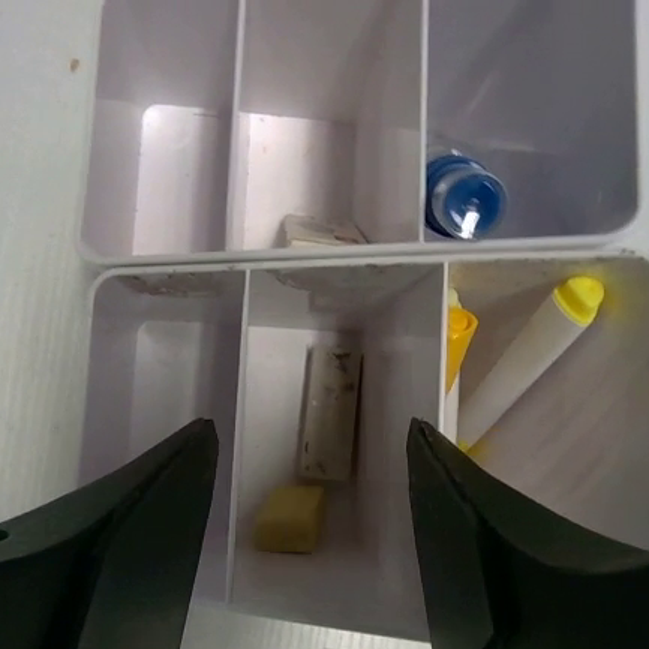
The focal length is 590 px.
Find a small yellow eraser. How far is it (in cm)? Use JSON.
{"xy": [290, 516], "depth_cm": 21.1}
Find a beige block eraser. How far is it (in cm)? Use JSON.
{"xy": [333, 409], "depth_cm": 24.8}
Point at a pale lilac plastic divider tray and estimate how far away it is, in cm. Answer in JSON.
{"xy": [162, 375], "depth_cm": 24.6}
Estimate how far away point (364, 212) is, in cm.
23.1
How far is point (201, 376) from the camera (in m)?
0.247
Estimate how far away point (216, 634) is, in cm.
24.3
